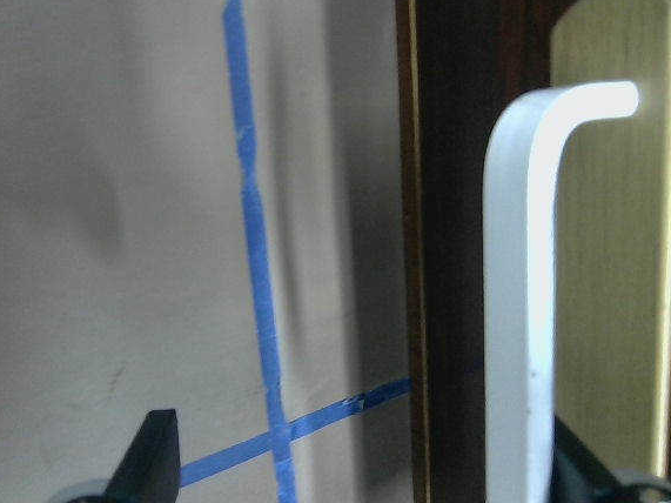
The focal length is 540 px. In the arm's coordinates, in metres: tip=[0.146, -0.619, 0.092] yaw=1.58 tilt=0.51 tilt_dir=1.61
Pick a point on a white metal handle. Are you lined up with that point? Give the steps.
White metal handle: at (534, 129)
Where the gripper would land: (220, 334)
Offset right in the image ~ 0.030 m
Offset up in the image ~ 0.081 m
Image right, in the arm's axes = (cos(yaw), sin(yaw)) = (cos(1.58), sin(1.58)) = (-0.009, 1.000)
Image up, in the arm's axes = (-sin(yaw), cos(yaw)) = (-1.000, -0.009)
Move = offset right * image right + offset up * image up = 0.030 * (-0.009, 1.000) + 0.081 * (-1.000, -0.009) = (-0.081, 0.029) m
New position = tip + move = (0.146, -0.619) + (-0.081, 0.029) = (0.065, -0.590) m
Length of the move = sqrt((-0.081)**2 + 0.029**2) = 0.086 m
Lined up (within 0.02 m)? 0.086 >= 0.02, so no
